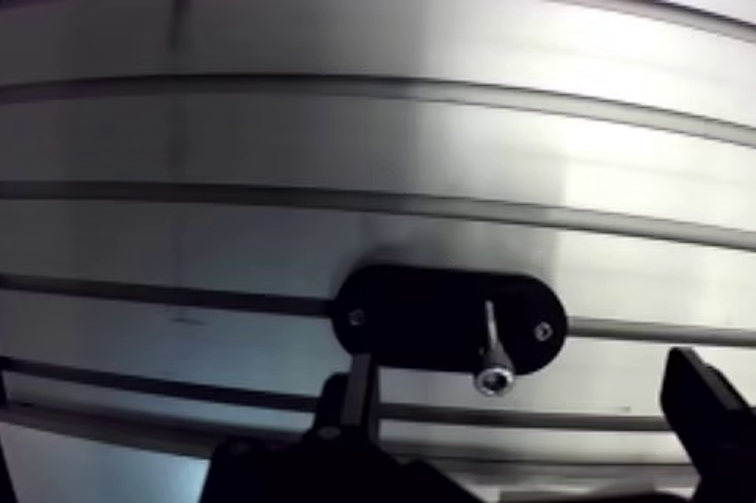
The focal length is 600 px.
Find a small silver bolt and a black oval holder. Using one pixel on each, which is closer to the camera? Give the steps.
Small silver bolt: pixel (491, 351), depth ≈ 23.1 cm
Black oval holder: pixel (447, 320), depth ≈ 25.9 cm
Comparison: 23.1 < 25.9
Answer: small silver bolt
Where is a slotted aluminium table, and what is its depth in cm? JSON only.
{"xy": [731, 190], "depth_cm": 25.1}
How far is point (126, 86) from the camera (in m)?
0.243
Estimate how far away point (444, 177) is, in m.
0.253
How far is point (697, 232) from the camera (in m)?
0.263
